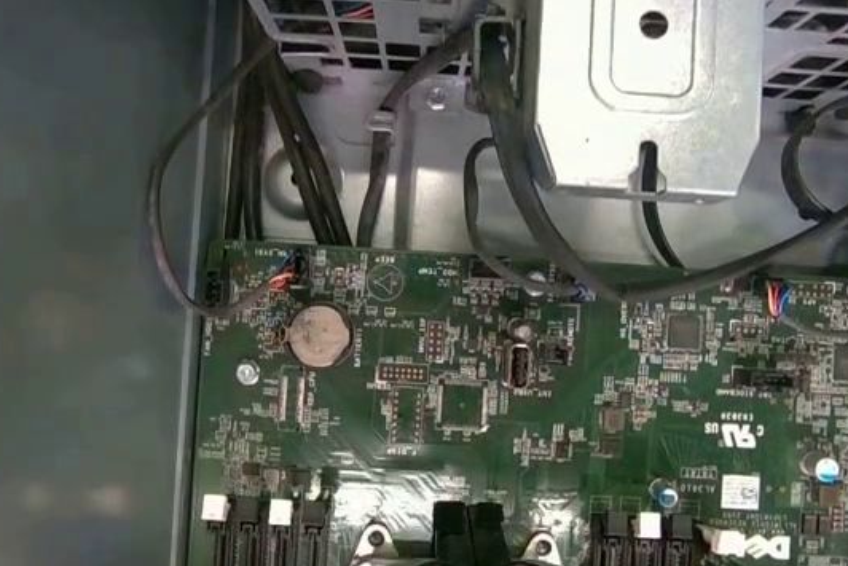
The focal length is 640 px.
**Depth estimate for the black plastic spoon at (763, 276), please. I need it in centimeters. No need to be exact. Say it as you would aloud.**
No black plastic spoon in view.

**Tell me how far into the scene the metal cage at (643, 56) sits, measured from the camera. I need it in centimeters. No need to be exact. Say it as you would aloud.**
Thirteen centimetres.

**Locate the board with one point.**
(453, 407)

